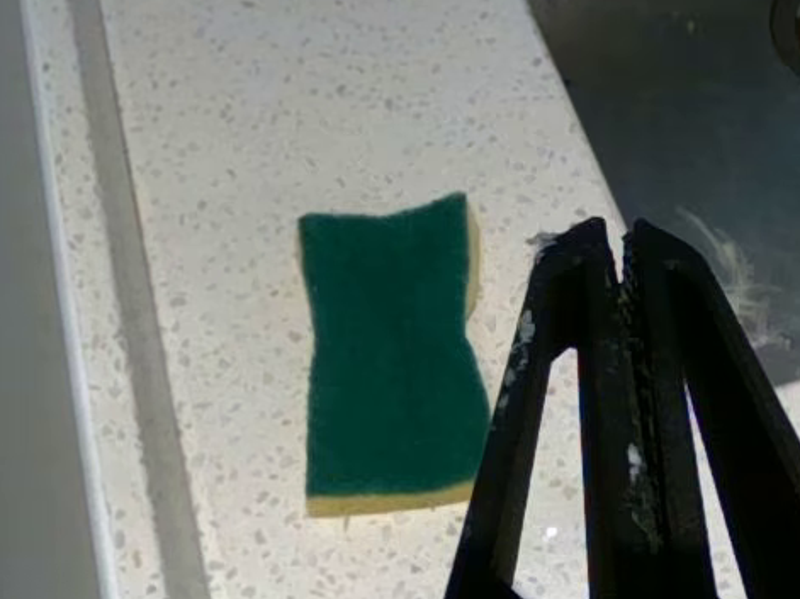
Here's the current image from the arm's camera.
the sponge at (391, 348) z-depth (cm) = 34
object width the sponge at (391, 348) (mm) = 51
